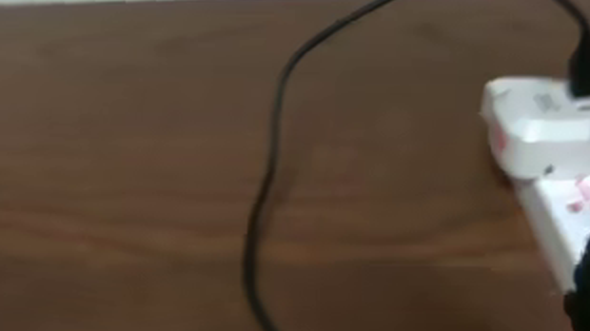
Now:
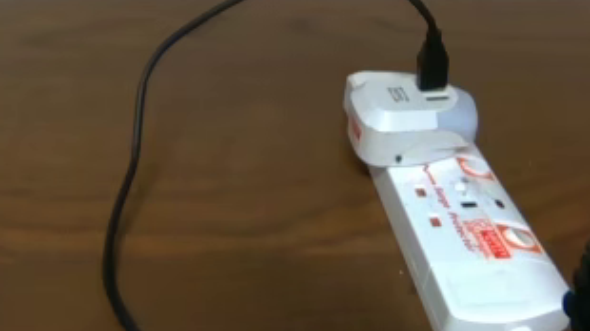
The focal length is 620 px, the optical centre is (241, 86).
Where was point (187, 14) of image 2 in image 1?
[319, 20]
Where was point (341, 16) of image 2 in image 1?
[476, 18]
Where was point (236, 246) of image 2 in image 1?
[375, 256]
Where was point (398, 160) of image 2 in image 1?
[548, 173]
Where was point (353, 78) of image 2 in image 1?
[494, 85]
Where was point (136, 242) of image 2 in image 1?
[275, 248]
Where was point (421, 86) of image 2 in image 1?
[573, 93]
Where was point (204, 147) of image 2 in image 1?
[338, 154]
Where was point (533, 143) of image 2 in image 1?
out of view
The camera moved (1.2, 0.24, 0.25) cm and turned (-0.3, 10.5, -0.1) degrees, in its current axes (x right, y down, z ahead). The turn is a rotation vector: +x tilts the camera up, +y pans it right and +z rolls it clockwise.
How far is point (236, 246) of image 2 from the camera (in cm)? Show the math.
Same point in image 1: (375, 256)
Lens distortion: small
Without the rotation = (375, 256) rotated by (0.3, -10.5, 0.1) degrees = (259, 249)
Parallax in x = 259 - 236 = 23 px
Pixels from centre = 259 - 241 = 18 px
Depth = (focal length * move right - pixels from centre * move ahead) / parallax = (620 * 1.2 - 18 * 0.25) / 23 = (744 - 4.5) / 23 = 739.5 / 23 = 32.2 cm
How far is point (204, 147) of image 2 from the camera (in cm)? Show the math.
Same point in image 1: (338, 154)
Lens distortion: small
Without the rotation = (338, 154) rotated by (0.3, -10.5, 0.1) degrees = (223, 150)
Parallax in x = 223 - 204 = 19 px
Pixels from centre = 223 - 241 = -18 px
Depth = (focal length * move right - pixels from centre * move ahead) / parallax = (620 * 1.2 - (-18) * 0.25) / 19 = (744 - (-4.5)) / 19 = 748.5 / 19 = 39.4 cm
